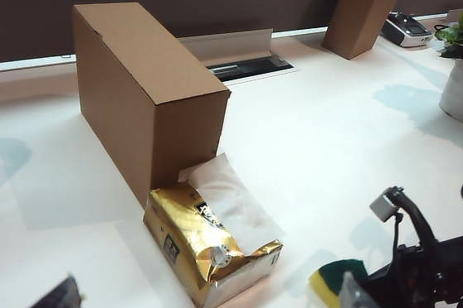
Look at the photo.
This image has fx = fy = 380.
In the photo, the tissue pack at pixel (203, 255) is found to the left of the gripper.
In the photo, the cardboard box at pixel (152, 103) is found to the left of the gripper.
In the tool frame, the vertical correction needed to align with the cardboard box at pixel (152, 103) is 6.7 cm down.
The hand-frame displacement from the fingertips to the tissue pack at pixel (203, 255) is 3.5 cm left, 20.5 cm down and 21.1 cm forward.
